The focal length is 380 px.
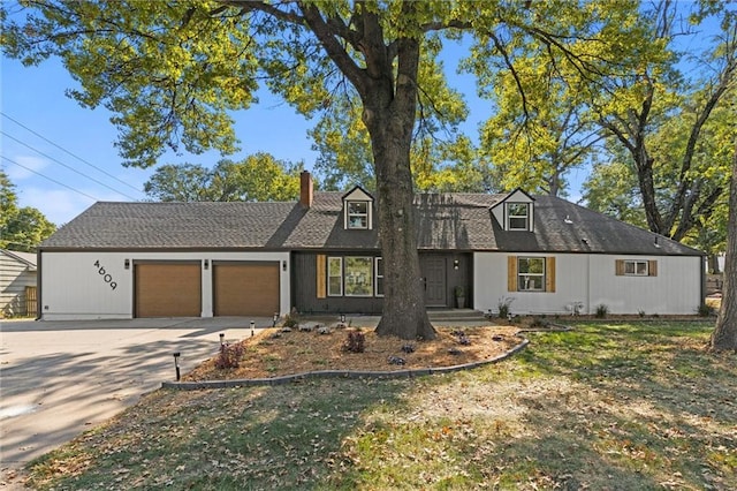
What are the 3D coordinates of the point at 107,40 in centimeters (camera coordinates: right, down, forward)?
(-589, -462, 870)

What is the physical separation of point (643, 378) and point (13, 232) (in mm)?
45125

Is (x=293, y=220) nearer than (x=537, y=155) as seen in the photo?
No

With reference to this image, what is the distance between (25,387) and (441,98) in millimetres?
12588

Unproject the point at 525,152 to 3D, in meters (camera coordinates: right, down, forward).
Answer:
(5.43, -3.21, 13.30)

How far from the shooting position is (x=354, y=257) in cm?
1482

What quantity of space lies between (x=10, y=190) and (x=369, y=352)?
113 ft

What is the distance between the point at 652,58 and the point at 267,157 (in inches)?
1102

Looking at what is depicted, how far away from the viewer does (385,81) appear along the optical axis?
9.12m

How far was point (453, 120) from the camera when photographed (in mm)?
12969

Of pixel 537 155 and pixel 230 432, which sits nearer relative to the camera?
pixel 230 432

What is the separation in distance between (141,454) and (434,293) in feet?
39.9

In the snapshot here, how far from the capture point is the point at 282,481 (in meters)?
3.22

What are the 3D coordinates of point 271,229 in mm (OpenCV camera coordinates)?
(-3846, -615, 15211)

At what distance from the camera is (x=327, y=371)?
20.4 feet

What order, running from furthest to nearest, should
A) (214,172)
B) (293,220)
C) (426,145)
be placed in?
(214,172) → (293,220) → (426,145)

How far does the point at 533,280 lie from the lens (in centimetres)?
1476

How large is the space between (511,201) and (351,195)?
641cm

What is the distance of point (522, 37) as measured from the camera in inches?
378

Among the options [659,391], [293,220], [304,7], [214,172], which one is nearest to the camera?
[659,391]

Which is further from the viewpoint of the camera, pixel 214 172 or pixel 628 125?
pixel 214 172

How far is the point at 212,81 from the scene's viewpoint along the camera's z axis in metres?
9.81

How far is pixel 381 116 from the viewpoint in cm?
900
